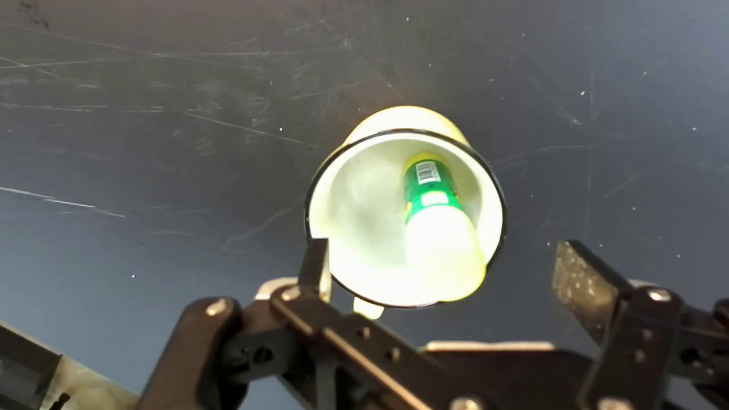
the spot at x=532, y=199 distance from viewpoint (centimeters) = 28
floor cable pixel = Not in the image
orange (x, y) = No orange visible
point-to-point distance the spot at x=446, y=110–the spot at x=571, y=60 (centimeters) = 7
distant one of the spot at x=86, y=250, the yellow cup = spot at x=86, y=250
